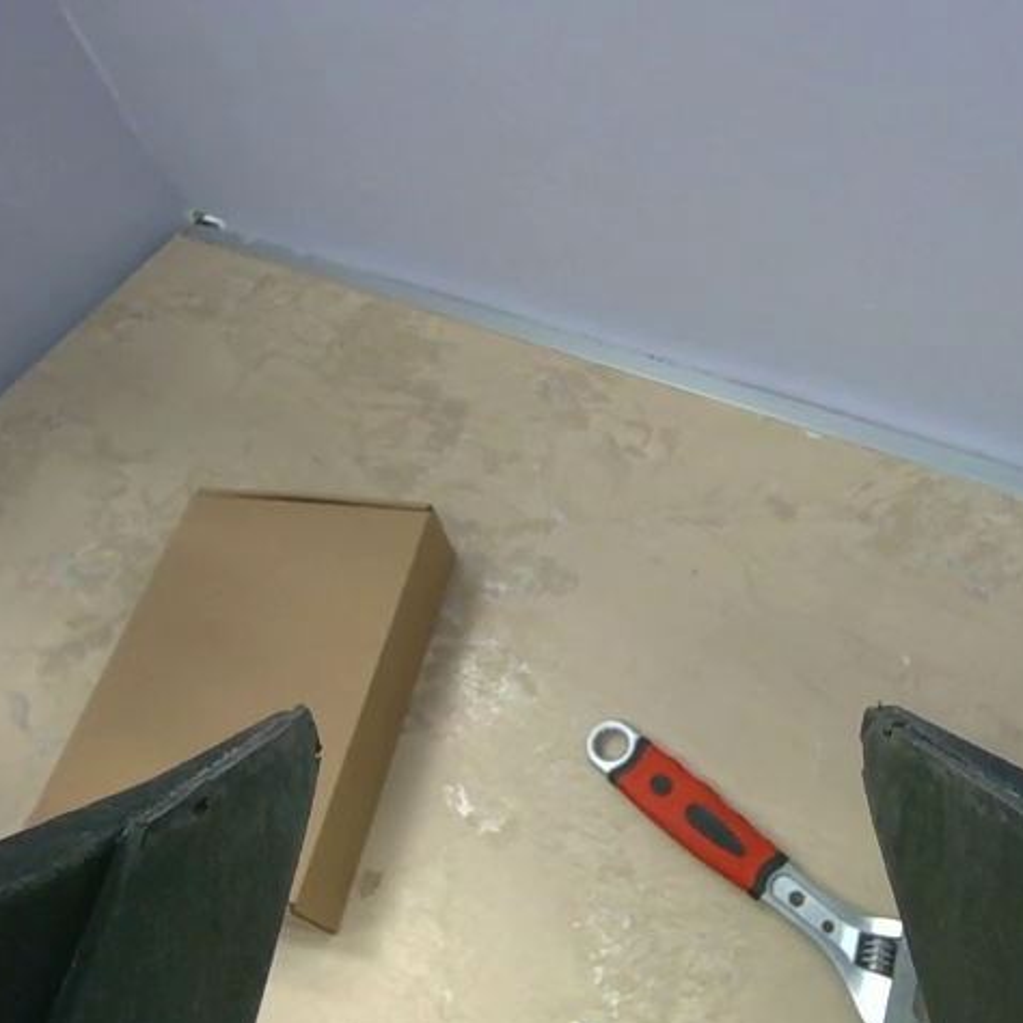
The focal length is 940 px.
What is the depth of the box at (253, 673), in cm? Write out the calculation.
Actual size ≈ 19.2 cm
Edge pixels: (126, 628), (401, 726)
Size in the image = √((401 - 126)² + (726 - 628)²) = 292 px
Depth = focal length · actual size / size in the image = 940 · 19.2 / 292 = 61.8 cm
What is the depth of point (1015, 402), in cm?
61.3
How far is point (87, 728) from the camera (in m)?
0.569
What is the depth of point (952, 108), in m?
0.483
